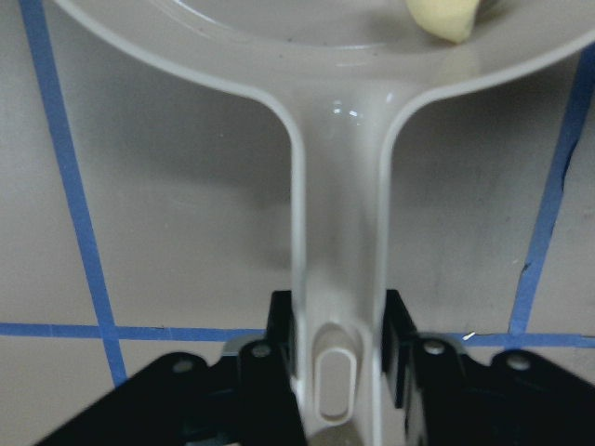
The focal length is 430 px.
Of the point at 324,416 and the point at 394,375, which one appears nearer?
the point at 394,375

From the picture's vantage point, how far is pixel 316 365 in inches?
5.89

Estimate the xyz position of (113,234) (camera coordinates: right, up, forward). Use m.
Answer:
(-0.099, -0.007, 0.226)

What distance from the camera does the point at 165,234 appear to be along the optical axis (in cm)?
22.5

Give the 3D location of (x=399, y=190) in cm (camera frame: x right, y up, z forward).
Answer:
(4.8, 1.6, 21.3)

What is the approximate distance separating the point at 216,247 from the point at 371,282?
0.332ft

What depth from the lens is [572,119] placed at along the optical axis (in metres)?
0.199

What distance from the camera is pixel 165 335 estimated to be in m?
0.248

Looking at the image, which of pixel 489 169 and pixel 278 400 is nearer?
pixel 278 400

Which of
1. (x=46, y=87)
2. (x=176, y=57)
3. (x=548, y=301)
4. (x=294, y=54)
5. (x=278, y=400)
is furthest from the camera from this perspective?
(x=548, y=301)

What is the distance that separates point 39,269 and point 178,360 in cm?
17.6

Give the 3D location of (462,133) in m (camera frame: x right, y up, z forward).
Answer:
(0.076, 0.042, 0.202)

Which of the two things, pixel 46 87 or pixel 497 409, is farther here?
pixel 46 87

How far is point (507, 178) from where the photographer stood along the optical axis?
0.687 ft

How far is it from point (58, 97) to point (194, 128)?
2.57 inches

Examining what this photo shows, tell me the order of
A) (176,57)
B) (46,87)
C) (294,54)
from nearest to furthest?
(176,57)
(294,54)
(46,87)

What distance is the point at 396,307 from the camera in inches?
5.40

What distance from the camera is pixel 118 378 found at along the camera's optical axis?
262mm

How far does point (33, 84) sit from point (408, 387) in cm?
20.7

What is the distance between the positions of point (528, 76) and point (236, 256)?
0.538ft

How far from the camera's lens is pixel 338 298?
159 millimetres

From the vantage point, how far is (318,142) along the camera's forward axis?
0.155m

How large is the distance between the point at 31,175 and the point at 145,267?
0.238 ft
